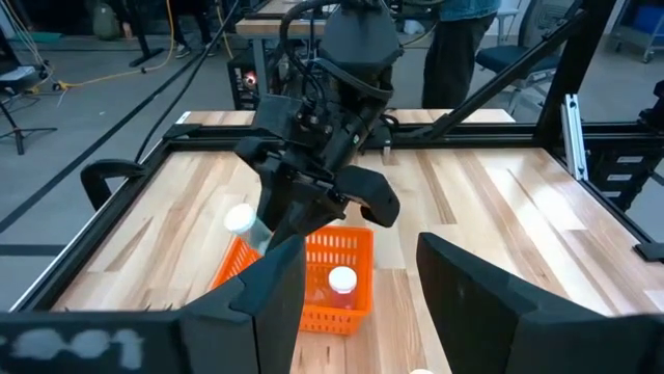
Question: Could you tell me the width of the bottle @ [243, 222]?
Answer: 2.2 cm.

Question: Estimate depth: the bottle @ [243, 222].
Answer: 27.6 cm.

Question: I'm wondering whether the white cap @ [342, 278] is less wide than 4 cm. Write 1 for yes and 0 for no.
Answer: 1

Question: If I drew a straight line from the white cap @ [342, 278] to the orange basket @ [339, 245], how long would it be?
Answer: 7.9 cm.

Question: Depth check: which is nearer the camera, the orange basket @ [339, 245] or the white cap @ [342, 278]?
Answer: The white cap.

